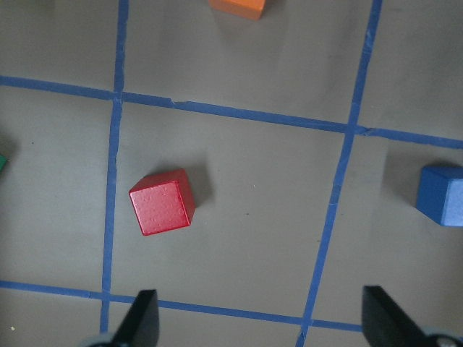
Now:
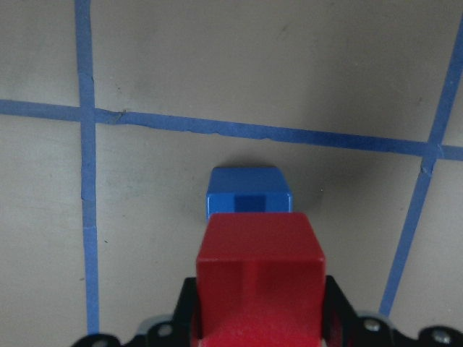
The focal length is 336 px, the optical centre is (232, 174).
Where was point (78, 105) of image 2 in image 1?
[346, 123]
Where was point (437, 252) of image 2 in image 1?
out of view
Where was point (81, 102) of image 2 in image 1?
[349, 121]
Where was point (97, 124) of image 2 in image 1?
[355, 135]
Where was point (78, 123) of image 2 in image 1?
[343, 135]
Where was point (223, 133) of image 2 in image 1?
[433, 144]
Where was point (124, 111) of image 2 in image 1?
[375, 127]
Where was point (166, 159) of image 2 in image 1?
[394, 159]
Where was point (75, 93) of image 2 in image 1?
[346, 115]
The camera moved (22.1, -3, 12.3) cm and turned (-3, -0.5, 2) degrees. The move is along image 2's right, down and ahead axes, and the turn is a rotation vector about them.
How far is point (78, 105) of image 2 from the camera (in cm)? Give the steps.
Match in image 1: (346, 123)
Lens distortion: small
With the camera's turn undone = (346, 123) rotated by (3, 0.5, -2) degrees = (348, 101)
Parallax in x = 348 - 78 = 270 px
Pixels from centre = 348 - 232 = 116 px
Depth = (focal length × move right - pixels from centre × move ahead) / parallax = (336 × 22.1 - 116 × 12.3) / 270 = (7425.6 - 1426.8) / 270 = 5998.8 / 270 = 22.2 cm
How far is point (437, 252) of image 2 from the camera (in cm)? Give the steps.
Match in image 1: out of view, so can't triangulate
Estimated depth ≈ 25.7 cm
